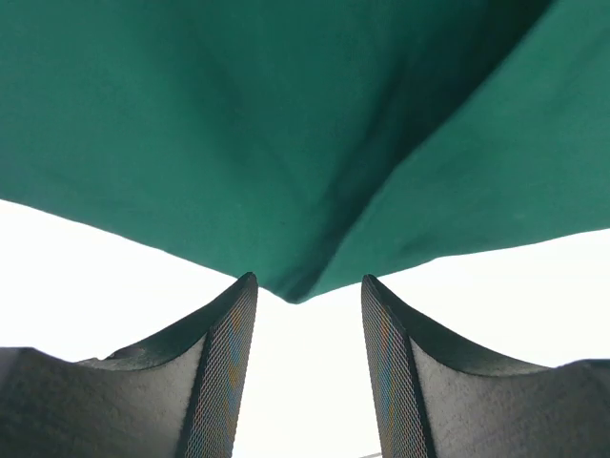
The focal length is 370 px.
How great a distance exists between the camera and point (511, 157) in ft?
0.57

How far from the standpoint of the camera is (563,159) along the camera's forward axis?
0.570ft

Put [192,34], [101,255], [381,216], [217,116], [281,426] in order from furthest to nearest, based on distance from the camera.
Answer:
1. [281,426]
2. [101,255]
3. [381,216]
4. [217,116]
5. [192,34]

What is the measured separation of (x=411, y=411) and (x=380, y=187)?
127 millimetres

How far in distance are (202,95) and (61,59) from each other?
0.06 metres

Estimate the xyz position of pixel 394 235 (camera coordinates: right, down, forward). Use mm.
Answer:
(45, 2, 203)

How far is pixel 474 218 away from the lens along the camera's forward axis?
194 mm

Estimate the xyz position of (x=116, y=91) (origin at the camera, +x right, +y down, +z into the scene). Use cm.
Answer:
(-8.5, -6.1, 16.0)

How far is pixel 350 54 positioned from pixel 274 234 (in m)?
0.10

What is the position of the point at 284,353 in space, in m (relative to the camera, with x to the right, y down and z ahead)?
(-0.020, 0.090, 0.273)

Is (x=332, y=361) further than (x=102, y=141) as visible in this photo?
Yes

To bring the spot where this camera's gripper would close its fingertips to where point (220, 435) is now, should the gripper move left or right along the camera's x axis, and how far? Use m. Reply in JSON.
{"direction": "left", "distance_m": 0.021}

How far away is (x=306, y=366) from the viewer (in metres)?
0.28

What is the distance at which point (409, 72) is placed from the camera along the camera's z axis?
15.5 centimetres

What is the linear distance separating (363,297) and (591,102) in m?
0.13

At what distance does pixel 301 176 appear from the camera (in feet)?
0.61

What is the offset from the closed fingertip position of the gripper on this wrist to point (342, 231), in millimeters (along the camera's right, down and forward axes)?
(18, -21, 55)

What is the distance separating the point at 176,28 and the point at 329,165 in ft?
0.28

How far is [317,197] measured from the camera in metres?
0.19

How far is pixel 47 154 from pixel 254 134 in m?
0.10

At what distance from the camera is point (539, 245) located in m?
0.21

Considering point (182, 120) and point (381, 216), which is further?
point (381, 216)

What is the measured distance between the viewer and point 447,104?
163mm

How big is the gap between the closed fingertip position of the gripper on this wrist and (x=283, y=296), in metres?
0.09

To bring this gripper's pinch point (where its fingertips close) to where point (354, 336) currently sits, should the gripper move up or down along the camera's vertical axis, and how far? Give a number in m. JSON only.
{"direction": "down", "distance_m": 0.053}

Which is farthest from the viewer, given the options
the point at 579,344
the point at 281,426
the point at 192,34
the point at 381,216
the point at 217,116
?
the point at 281,426

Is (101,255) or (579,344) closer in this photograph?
(101,255)
